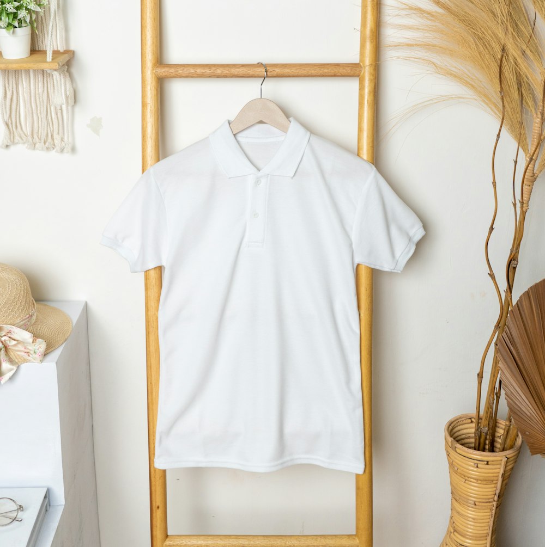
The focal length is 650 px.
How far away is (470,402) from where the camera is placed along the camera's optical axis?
1.51m

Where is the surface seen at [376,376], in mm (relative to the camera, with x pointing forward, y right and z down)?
(1471, 236, 234)

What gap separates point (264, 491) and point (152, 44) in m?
1.01

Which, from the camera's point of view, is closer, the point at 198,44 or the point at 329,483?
the point at 198,44

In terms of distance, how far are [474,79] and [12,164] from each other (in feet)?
3.07

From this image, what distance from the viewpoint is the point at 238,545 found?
135 cm

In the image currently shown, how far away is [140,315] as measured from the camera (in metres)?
1.40

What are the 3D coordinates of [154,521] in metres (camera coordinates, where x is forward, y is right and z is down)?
(1.36, -0.25, 0.52)

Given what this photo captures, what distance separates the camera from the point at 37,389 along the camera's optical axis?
3.77 ft

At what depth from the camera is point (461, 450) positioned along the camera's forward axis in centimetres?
126

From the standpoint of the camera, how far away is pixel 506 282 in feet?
4.33

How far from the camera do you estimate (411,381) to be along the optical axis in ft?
4.87

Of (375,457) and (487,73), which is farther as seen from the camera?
(375,457)

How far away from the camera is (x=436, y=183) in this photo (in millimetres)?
1366

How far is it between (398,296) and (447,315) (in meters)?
0.12

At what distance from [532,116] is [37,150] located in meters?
1.00

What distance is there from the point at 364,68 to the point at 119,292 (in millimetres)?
675

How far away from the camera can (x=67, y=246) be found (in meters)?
1.36

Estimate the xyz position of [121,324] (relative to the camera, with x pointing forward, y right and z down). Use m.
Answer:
(1.40, -0.33, 0.11)

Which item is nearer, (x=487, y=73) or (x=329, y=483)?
(x=487, y=73)

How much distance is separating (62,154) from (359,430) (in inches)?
31.8
